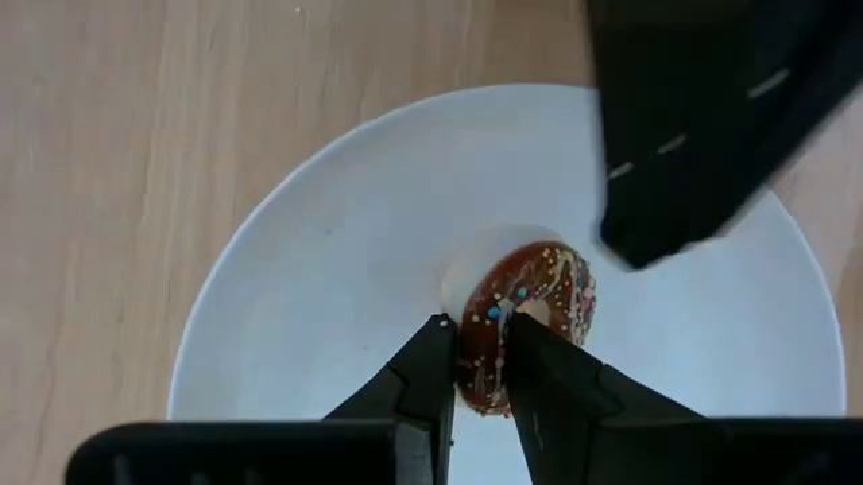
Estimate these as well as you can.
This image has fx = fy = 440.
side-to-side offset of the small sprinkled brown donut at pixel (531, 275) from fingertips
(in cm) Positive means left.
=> -1.3
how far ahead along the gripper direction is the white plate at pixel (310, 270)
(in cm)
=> 1.7
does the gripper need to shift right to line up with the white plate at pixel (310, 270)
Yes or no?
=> No
